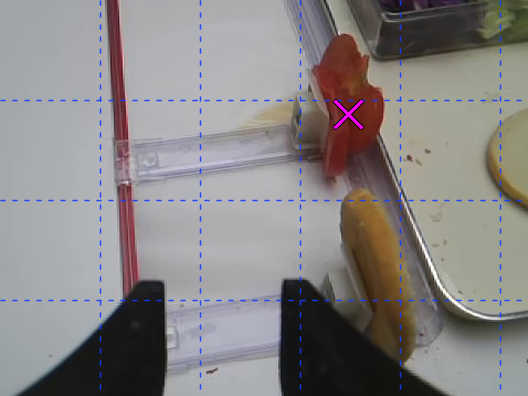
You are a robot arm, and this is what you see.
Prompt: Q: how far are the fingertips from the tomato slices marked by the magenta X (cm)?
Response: 27.6

